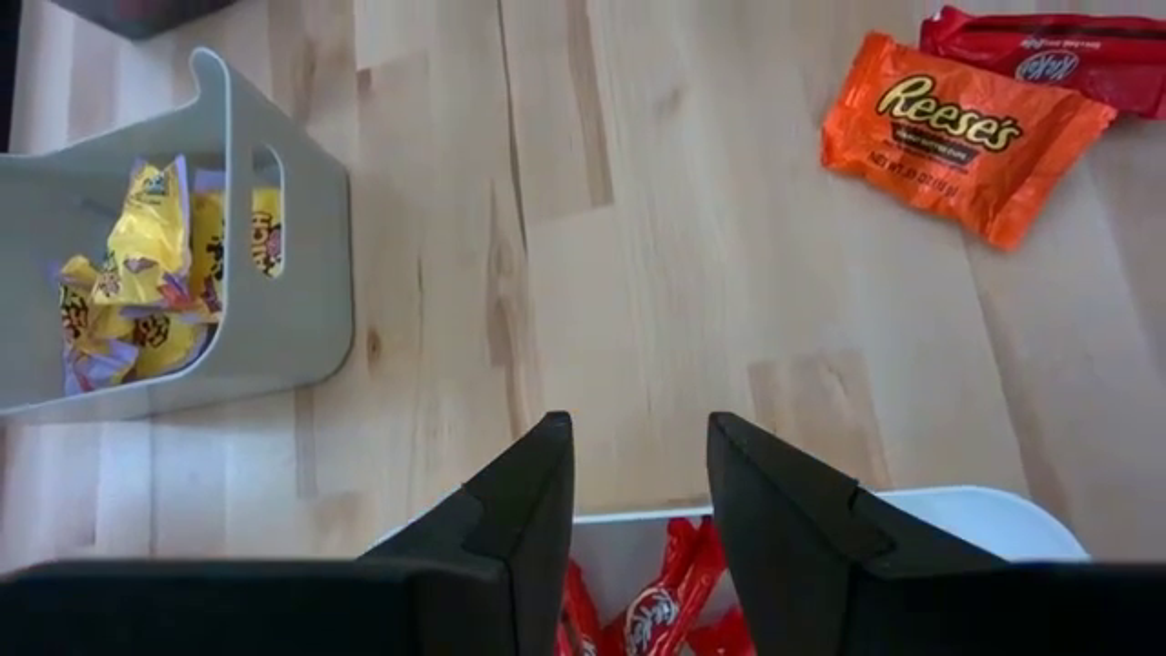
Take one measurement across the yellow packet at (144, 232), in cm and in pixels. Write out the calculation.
Real size ≈ 7.1 cm
Edge pixels: (140, 306), (148, 164)
Size in pixels = √((148 − 140)² + (306 − 164)²) = 142 px
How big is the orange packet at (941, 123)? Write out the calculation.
Real size ≈ 8.1 cm
Edge pixels: (848, 80), (1057, 178)
Size in pixels = √((1057 − 848)² + (178 − 80)²) = 231 px
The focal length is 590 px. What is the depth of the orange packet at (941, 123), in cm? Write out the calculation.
Depth = focal length × real size ÷ size in pixels = 590 × 8.1 ÷ 231 = 20.7 cm
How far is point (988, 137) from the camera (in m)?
0.20
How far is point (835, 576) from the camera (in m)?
0.06
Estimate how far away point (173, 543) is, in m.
0.30
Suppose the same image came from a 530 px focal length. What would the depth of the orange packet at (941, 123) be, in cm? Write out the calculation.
Depth = focal length × real size ÷ size in pixels = 530 × 8.1 ÷ 231 = 18.6 cm
